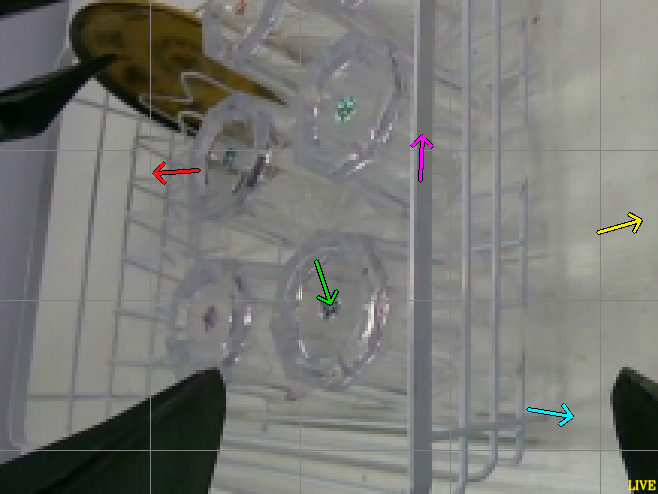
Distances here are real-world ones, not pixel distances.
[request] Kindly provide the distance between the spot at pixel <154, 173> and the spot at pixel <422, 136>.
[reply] ~481 millimetres
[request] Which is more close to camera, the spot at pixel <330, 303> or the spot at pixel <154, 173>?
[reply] the spot at pixel <330, 303>
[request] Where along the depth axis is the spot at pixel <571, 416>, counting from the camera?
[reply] ~292 millimetres
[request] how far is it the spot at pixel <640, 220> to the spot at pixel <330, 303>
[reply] ~145 millimetres
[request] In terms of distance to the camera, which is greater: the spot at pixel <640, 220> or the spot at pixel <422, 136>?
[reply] the spot at pixel <640, 220>
